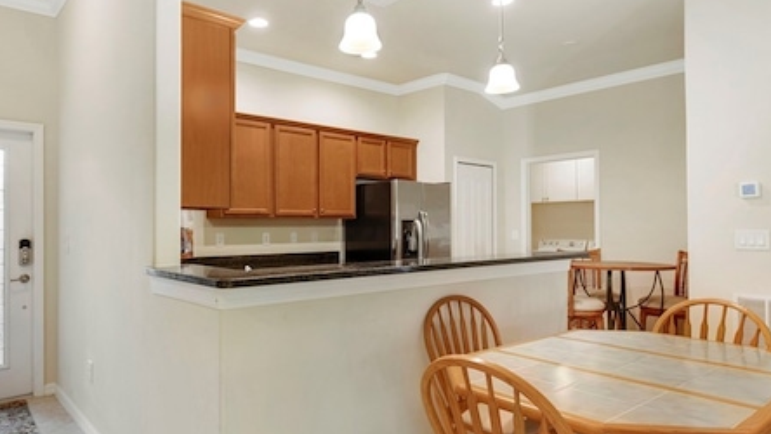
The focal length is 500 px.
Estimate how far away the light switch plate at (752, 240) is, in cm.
320.3
